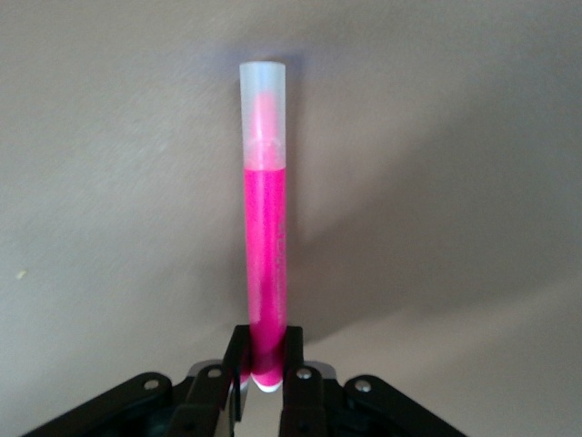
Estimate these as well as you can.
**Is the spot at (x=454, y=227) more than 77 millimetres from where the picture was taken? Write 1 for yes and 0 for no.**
1

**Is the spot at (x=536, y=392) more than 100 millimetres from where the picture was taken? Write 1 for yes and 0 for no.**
1

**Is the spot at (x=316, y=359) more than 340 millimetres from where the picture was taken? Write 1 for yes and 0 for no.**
0

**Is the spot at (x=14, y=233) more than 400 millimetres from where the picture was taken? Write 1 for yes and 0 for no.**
0

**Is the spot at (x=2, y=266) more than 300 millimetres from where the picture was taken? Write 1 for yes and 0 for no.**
0

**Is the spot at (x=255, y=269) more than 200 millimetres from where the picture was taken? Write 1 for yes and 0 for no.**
0

